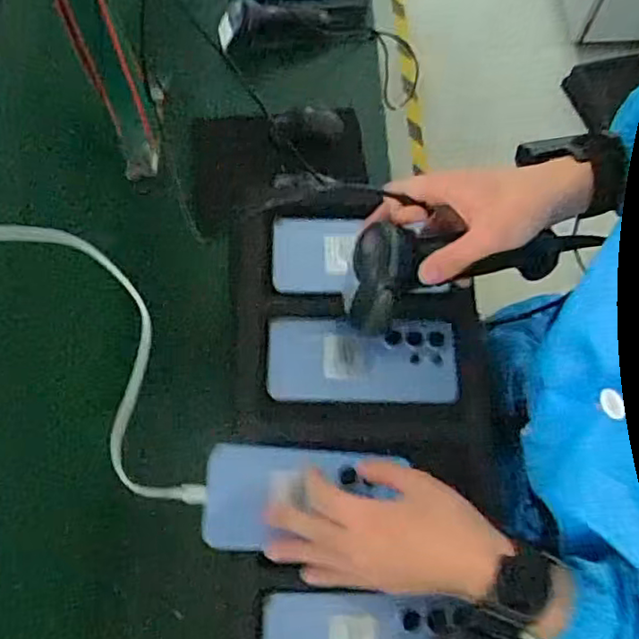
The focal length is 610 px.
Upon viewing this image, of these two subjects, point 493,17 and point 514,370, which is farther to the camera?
point 493,17

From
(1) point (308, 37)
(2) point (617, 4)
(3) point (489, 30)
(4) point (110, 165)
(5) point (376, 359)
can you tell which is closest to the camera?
(5) point (376, 359)

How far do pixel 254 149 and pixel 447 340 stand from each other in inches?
19.97

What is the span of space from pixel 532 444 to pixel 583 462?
66mm

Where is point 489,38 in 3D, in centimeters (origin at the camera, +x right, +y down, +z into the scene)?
(46.1, -76.3, 166.4)

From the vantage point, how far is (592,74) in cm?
158.5

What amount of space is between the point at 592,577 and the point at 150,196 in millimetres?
731

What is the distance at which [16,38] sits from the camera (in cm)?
70.8

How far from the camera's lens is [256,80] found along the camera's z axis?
0.962m

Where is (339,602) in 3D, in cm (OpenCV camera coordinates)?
(1.6, 22.4, 48.4)

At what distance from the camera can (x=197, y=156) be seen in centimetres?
90.3

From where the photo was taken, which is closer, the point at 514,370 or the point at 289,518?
the point at 289,518

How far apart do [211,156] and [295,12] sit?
0.885 ft

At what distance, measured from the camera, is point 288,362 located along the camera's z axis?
55.2cm

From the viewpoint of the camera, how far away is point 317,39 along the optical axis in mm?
964

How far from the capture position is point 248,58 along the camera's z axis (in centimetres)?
95.0

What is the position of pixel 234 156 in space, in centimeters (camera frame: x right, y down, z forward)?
(-12.8, -24.4, 91.3)

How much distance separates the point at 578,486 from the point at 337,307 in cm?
26.1

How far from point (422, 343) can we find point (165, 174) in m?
0.521

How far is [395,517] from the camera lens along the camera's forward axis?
418mm

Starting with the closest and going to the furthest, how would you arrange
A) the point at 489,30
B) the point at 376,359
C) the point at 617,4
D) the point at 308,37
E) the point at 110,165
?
the point at 376,359 < the point at 110,165 < the point at 308,37 < the point at 617,4 < the point at 489,30

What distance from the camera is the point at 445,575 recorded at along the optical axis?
40.4 cm

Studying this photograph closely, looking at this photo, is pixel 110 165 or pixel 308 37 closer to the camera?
pixel 110 165
